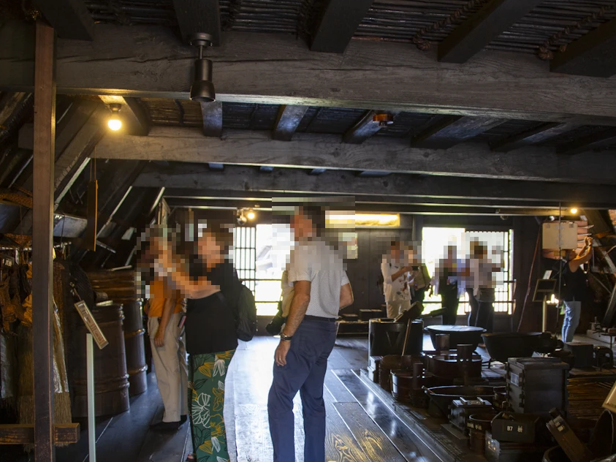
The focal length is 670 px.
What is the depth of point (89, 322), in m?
4.25
